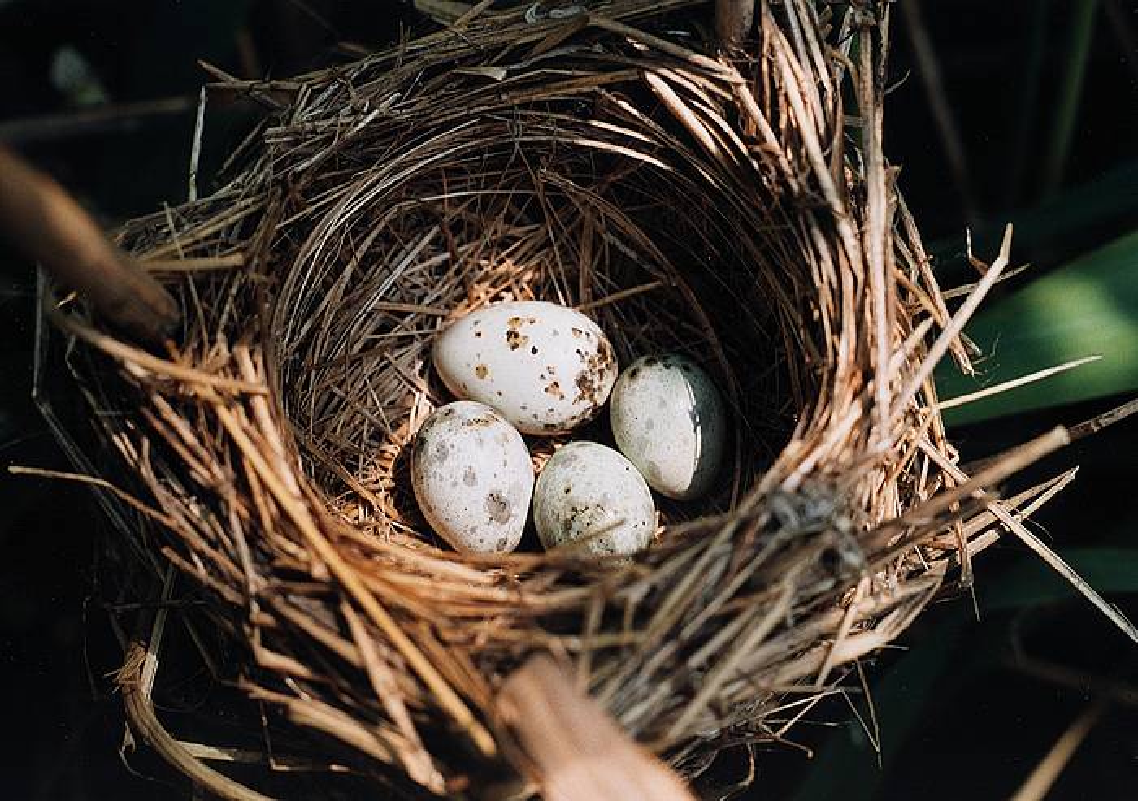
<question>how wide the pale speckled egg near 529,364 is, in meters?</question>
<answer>0.014 metres</answer>
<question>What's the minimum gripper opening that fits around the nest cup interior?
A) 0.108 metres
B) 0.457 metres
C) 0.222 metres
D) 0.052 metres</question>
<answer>D</answer>
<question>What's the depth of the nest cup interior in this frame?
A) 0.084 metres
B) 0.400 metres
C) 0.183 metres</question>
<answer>C</answer>
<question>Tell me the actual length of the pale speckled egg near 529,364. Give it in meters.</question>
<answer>0.019 metres</answer>
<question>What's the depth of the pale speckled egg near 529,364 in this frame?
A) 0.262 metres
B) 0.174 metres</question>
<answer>B</answer>
